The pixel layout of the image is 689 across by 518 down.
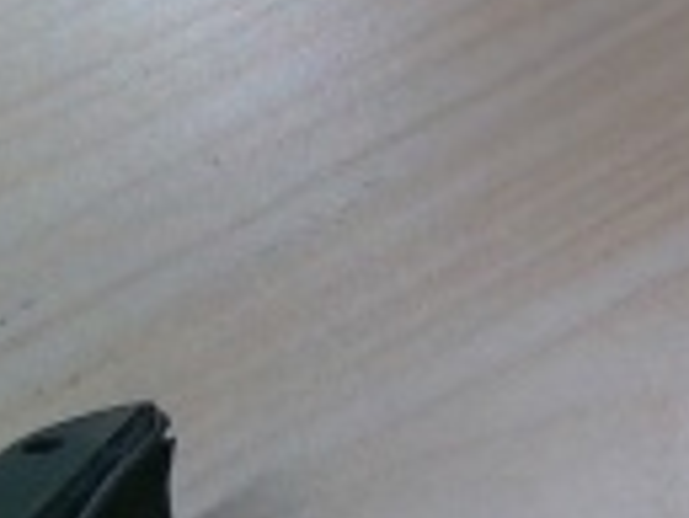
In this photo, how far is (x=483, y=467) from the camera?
4.34 inches

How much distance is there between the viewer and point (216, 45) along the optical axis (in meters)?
0.146

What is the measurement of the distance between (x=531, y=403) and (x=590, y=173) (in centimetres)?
3.0

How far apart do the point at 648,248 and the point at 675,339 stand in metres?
0.012

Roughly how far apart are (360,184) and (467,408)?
31mm

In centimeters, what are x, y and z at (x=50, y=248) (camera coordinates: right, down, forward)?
(-3.1, -0.1, 13.1)

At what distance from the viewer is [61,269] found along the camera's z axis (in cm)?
12.9

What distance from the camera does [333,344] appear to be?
4.73 inches

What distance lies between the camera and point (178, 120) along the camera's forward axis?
0.140 metres

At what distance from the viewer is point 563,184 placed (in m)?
0.129

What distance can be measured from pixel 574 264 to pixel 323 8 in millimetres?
48

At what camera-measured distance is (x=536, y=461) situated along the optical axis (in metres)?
0.110

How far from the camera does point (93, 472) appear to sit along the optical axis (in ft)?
0.268

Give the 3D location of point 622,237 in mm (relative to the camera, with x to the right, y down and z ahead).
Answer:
(30, -2, 124)

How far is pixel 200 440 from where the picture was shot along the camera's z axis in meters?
0.116

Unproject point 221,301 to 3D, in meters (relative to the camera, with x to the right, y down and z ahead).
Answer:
(-0.012, 0.005, 0.125)

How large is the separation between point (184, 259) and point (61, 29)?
0.039 m

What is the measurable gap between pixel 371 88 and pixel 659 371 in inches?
1.93
